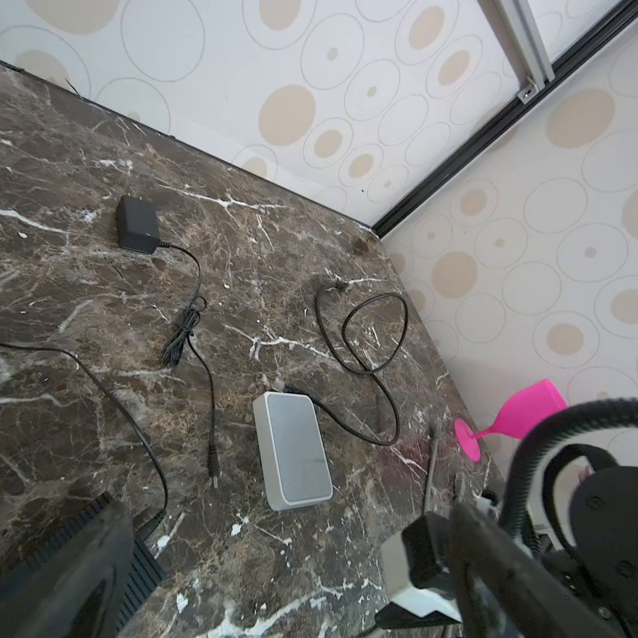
Is the black adapter right of the gripper or left of it? Reply in plain English.
Answer: The black adapter? left.
How far forward, along the gripper's axis, is the black adapter from the tips of the jaws, in inches? Reply in plain English.
Answer: 12.6 in from the fingertips.
